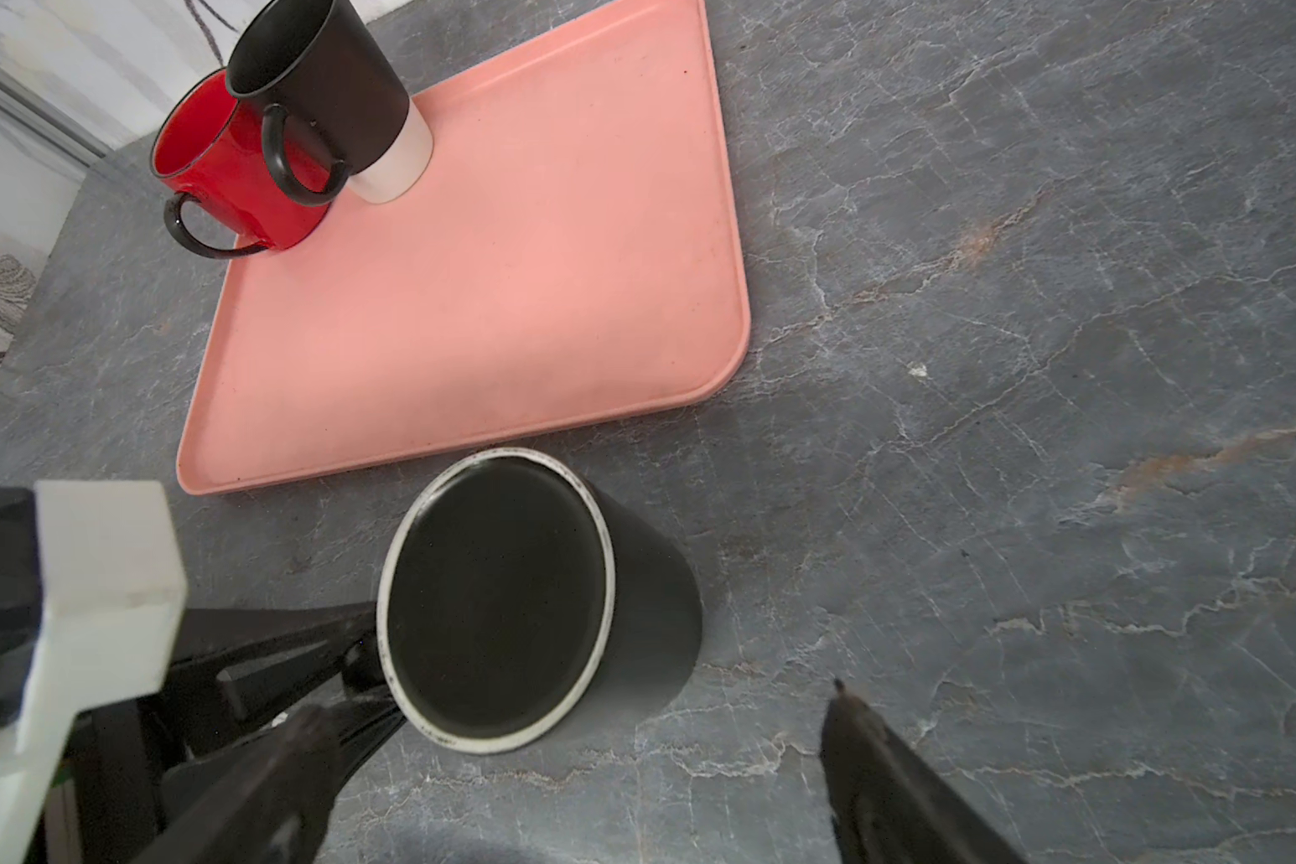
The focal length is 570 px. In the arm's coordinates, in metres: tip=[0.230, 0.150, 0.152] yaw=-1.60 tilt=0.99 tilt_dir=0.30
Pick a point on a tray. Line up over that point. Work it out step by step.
Tray: pixel (534, 298)
Where the gripper would land: (741, 716)
Offset right in the picture ≈ -0.086 m
Offset up in the picture ≈ 0.196 m
Picture right, in the arm's axes = (cos(yaw), sin(yaw)) = (cos(-1.60), sin(-1.60)) = (-0.029, -1.000)
Picture up, in the arm's axes = (-sin(yaw), cos(yaw)) = (1.000, -0.029)
Move = offset right × picture right + offset up × picture up = -0.086 × (-0.029, -1.000) + 0.196 × (1.000, -0.029) = (0.198, 0.080) m
New position = tip + move = (0.230, 0.150) + (0.198, 0.080) = (0.428, 0.230) m
Length of the move = √(0.198² + 0.080²) = 0.214 m
Lined up to begin with (within 0.02 m)? 0.214 ≥ 0.02, so no
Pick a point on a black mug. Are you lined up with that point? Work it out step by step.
Black mug: pixel (311, 71)
Where the gripper would land: (741, 716)
Offset right in the picture ≈ -0.176 m
Offset up in the picture ≈ 0.306 m
Picture right, in the arm's axes = (cos(yaw), sin(yaw)) = (cos(-1.60), sin(-1.60)) = (-0.029, -1.000)
Picture up, in the arm's axes = (-sin(yaw), cos(yaw)) = (1.000, -0.029)
Move = offset right × picture right + offset up × picture up = -0.176 × (-0.029, -1.000) + 0.306 × (1.000, -0.029) = (0.311, 0.167) m
New position = tip + move = (0.230, 0.150) + (0.311, 0.167) = (0.541, 0.317) m
Length of the move = √(0.311² + 0.167²) = 0.353 m
Lined up (within 0.02 m)? 0.353 ≥ 0.02, so no
